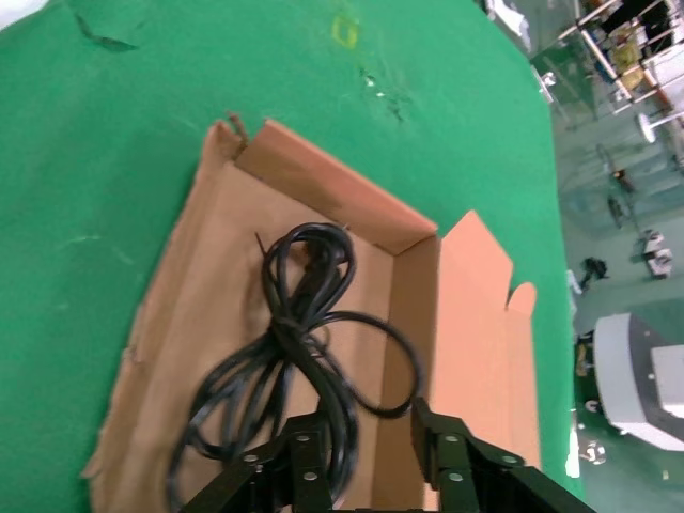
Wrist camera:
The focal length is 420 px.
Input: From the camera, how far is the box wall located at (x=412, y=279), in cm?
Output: 37.0 centimeters.
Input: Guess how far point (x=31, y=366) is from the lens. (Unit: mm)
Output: 212 millimeters.
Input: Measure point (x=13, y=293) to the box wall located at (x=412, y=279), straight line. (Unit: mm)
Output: 279 millimeters.
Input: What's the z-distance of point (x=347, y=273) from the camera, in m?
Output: 0.317 meters.
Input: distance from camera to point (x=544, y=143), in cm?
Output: 70.2 centimeters.
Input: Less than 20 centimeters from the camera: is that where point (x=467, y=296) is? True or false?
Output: False.
